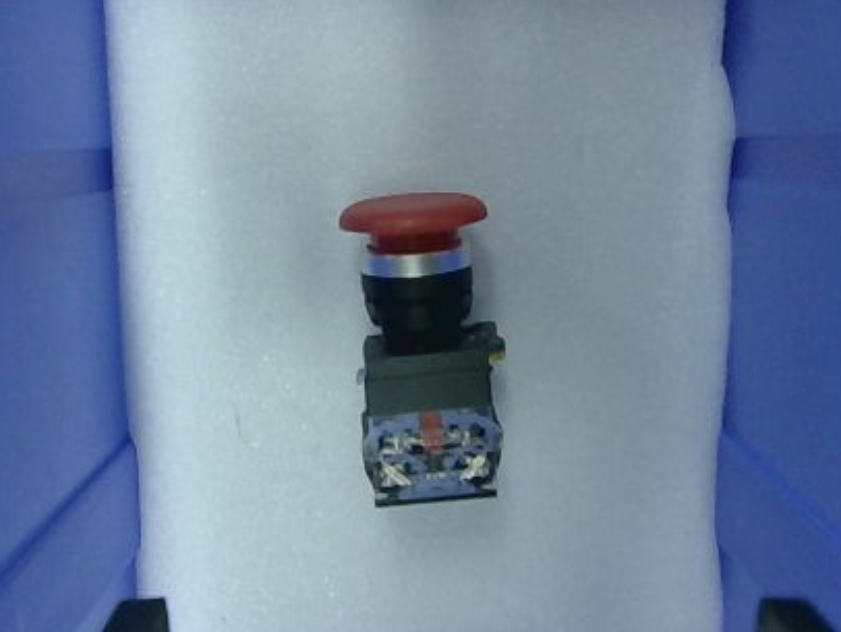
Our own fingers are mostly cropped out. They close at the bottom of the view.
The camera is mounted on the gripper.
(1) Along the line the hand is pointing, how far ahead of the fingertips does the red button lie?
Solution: approximately 8.5 cm
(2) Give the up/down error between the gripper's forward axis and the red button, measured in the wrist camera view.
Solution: up by 6.1 cm
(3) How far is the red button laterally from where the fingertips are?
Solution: left by 1.0 cm
